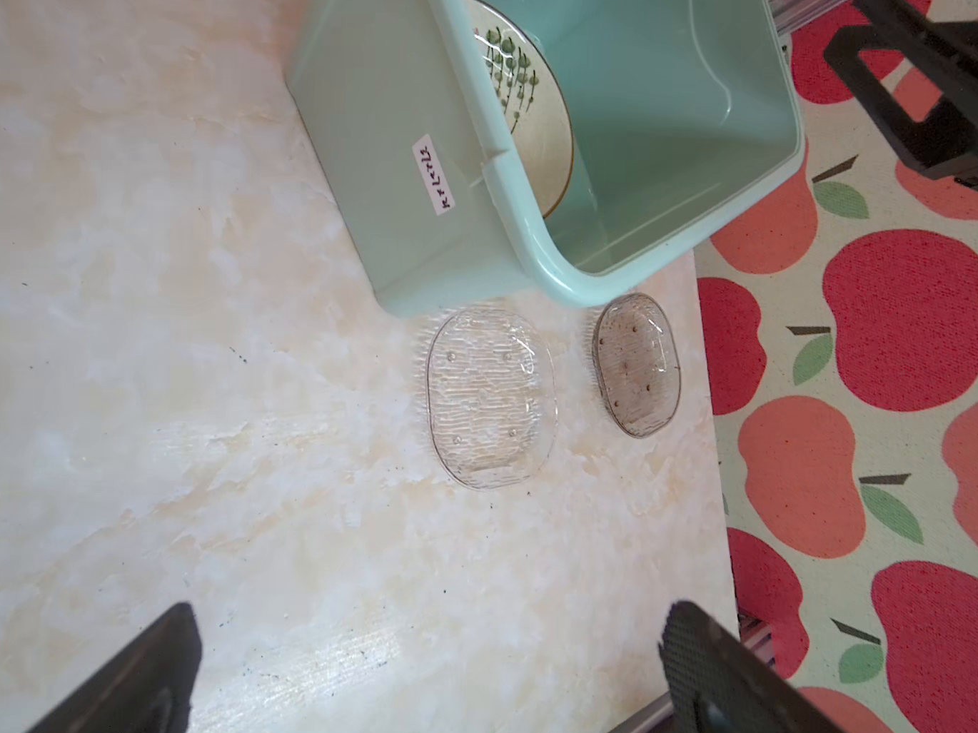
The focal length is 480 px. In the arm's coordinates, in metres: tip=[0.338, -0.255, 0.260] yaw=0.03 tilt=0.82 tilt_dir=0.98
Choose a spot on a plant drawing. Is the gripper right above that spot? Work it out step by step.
Plant drawing: pixel (522, 88)
Where the gripper would land: (217, 499)
Gap right in the picture ≈ 0.206 m
Gap up in the picture ≈ 0.306 m
Picture right, in the arm's axes = (cos(yaw), sin(yaw)) = (cos(0.03), sin(0.03)) = (1.000, 0.030)
Picture up, in the arm's axes = (-sin(yaw), cos(yaw)) = (-0.030, 1.000)
Move = gap right * picture right + gap up * picture up = 0.206 * (1.000, 0.030) + 0.306 * (-0.030, 1.000) = (0.197, 0.312) m
Goal = tip + move = (0.338, -0.255) + (0.197, 0.312) = (0.535, 0.057) m
Distance to move = sqrt(0.197^2 + 0.312^2) = 0.369 m
Lined up (within 0.02 m)? 0.369 >= 0.02, so no
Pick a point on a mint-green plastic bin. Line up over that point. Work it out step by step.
Mint-green plastic bin: pixel (390, 154)
Where the gripper would land: (217, 499)
Gap right in the picture ≈ 0.068 m
Gap up in the picture ≈ 0.191 m
Picture right, in the arm's axes = (cos(yaw), sin(yaw)) = (cos(0.03), sin(0.03)) = (1.000, 0.030)
Picture up, in the arm's axes = (-sin(yaw), cos(yaw)) = (-0.030, 1.000)
Move = gap right * picture right + gap up * picture up = 0.068 * (1.000, 0.030) + 0.191 * (-0.030, 1.000) = (0.062, 0.193) m
Goal = tip + move = (0.338, -0.255) + (0.062, 0.193) = (0.400, -0.062) m
Distance to move = sqrt(0.062^2 + 0.193^2) = 0.203 m
Lined up already (within 0.02 m)? 0.203 >= 0.02, so no
